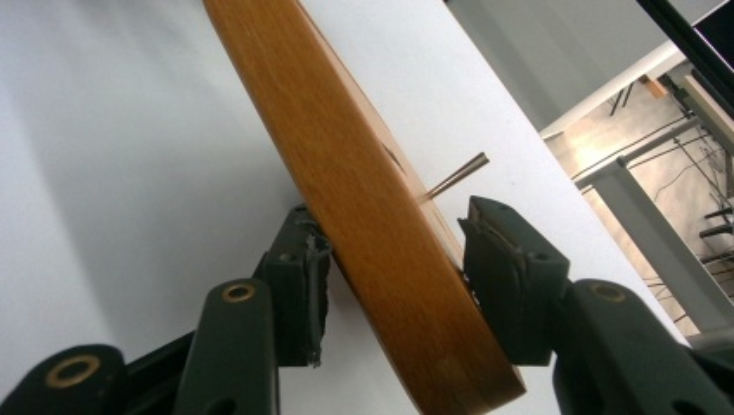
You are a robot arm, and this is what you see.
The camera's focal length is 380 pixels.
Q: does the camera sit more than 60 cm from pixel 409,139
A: No.
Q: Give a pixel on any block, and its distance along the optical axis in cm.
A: 347,173, 8.5 cm
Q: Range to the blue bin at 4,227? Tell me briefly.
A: I can't find the blue bin in this picture.
